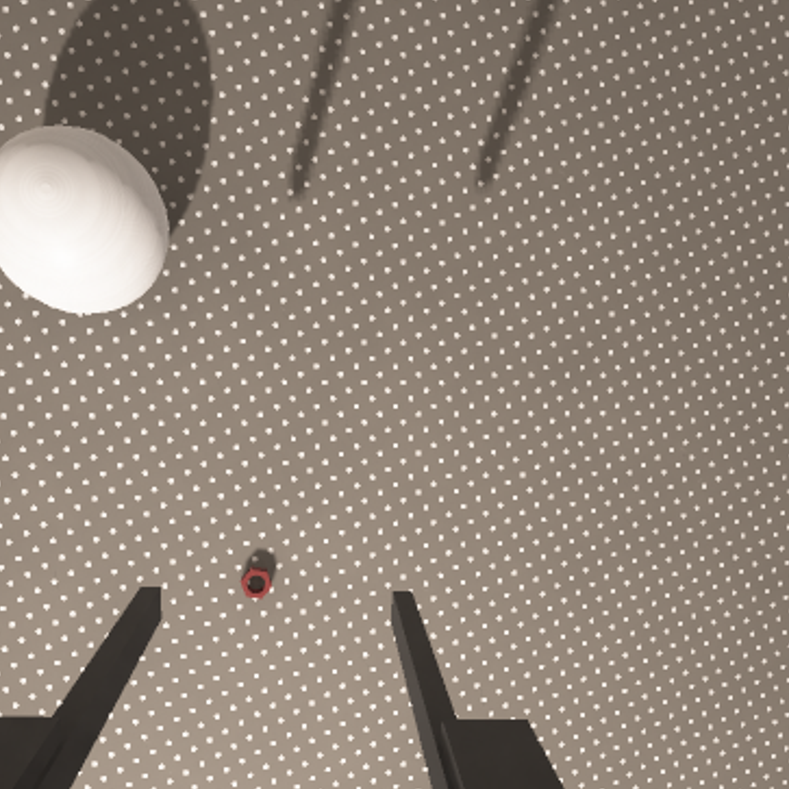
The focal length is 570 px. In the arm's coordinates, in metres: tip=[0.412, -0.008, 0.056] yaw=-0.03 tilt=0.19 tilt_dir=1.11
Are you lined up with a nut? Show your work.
Nut: at (255, 592)
Where the gripper would land: (274, 533)
Offset right in the image: about -0.008 m
Offset up in the image: about -0.026 m
Image right, in the arm's axes = (cos(yaw), sin(yaw)) = (cos(-0.03), sin(-0.03)) = (1.000, -0.030)
Image up, in the arm's axes = (-sin(yaw), cos(yaw)) = (0.030, 1.000)
Move = offset right * image right + offset up * image up = -0.008 * (1.000, -0.030) + (-0.026) * (0.030, 1.000) = (-0.009, -0.026) m
New position = tip + move = (0.412, -0.008) + (-0.009, -0.026) = (0.403, -0.034) m
Distance to move = sqrt((-0.009)^2 + (-0.026)^2) = 0.028 m
Lined up (within 0.02 m)? 0.028 >= 0.02, so no
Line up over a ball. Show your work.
Ball: at (72, 218)
Where the gripper would land: (274, 533)
Offset right in the image: about -0.070 m
Offset up in the image: about 0.119 m
Image right, in the arm's axes = (cos(yaw), sin(yaw)) = (cos(-0.03), sin(-0.03)) = (1.000, -0.030)
Image up, in the arm's axes = (-sin(yaw), cos(yaw)) = (0.030, 1.000)
Move = offset right * image right + offset up * image up = -0.070 * (1.000, -0.030) + 0.119 * (0.030, 1.000) = (-0.066, 0.121) m
New position = tip + move = (0.412, -0.008) + (-0.066, 0.121) = (0.346, 0.113) m
Distance to move = sqrt((-0.066)^2 + 0.121^2) = 0.138 m
Lined up already (within 0.02 m)? 0.138 >= 0.02, so no
